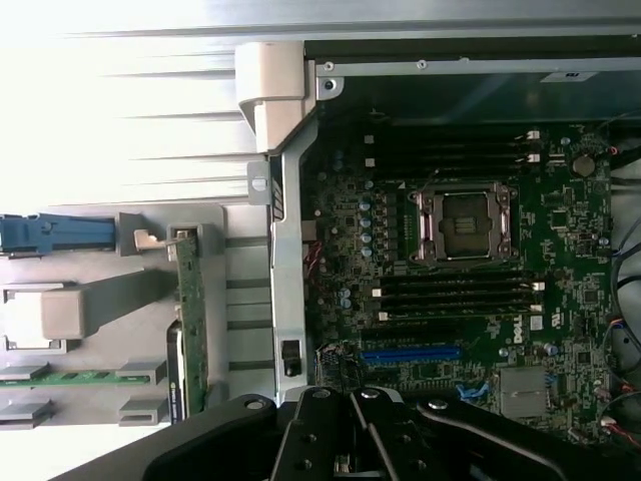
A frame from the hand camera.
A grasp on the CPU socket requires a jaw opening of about 8.5cm.
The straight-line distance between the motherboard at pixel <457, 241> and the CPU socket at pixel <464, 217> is 2.2cm.
